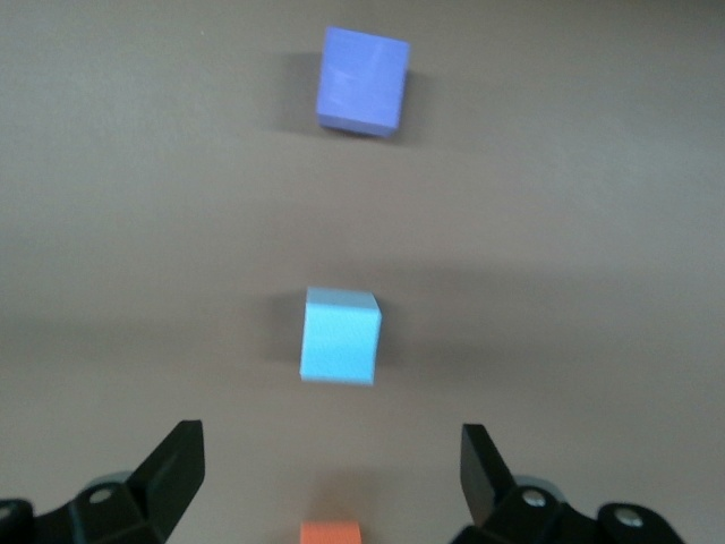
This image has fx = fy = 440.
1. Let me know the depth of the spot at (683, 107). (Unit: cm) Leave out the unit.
40.2
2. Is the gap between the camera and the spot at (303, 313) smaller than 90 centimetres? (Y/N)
Y
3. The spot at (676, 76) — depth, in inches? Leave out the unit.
15.6
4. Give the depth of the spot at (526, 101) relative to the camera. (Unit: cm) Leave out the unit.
38.8
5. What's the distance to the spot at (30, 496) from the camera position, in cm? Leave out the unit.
41.3
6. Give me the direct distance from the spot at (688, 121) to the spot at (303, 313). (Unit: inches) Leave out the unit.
15.8
